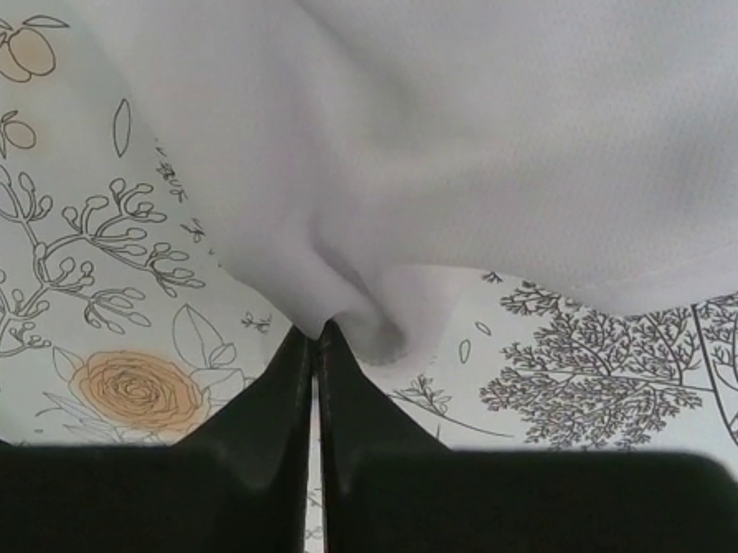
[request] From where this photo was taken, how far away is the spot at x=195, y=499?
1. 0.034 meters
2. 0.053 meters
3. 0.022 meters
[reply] 1.
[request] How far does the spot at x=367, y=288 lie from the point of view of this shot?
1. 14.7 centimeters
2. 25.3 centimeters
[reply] 1.
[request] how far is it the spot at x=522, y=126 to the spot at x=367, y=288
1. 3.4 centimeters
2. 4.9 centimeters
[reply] 2.
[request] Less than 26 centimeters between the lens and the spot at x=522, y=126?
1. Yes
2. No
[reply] 1.
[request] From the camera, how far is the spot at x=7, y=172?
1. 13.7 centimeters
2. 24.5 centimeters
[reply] 1.
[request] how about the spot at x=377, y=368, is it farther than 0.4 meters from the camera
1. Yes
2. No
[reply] 2.
